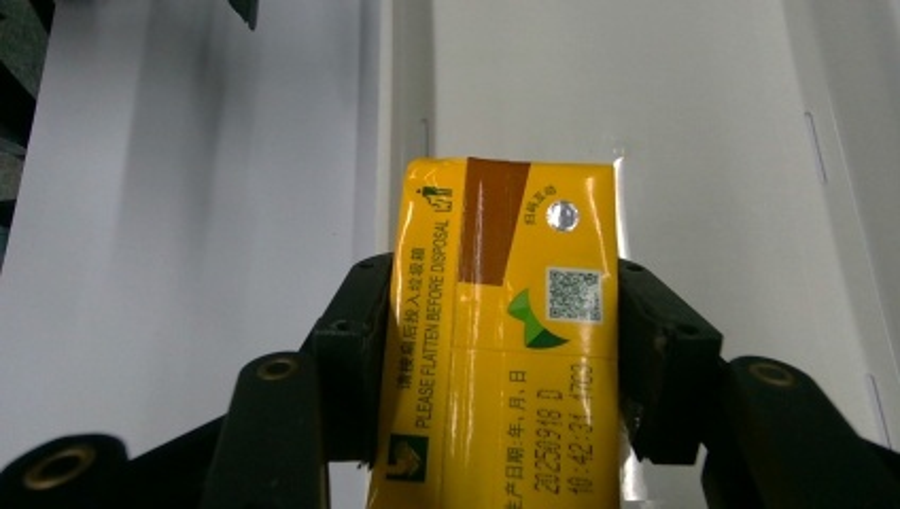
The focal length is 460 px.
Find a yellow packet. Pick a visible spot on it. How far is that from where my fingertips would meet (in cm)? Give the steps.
Where the fingertips would meet: at (485, 281), depth ≈ 11.2 cm
Yellow packet: at (497, 431), depth ≈ 7.7 cm
Ahead = object depth − fingertip depth = 7.7 − 11.2 = -3.5 cm
Right of the fingertips ≈ -0.1 cm
Down from the fingertips ≈ 2.3 cm
Total distance = √(ahead² + right² + down²) = √((-3.5)² + (-0.1)² + 2.3²) = 4.2 cm
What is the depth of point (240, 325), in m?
0.19
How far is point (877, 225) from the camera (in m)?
0.19
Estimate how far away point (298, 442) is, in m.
0.05
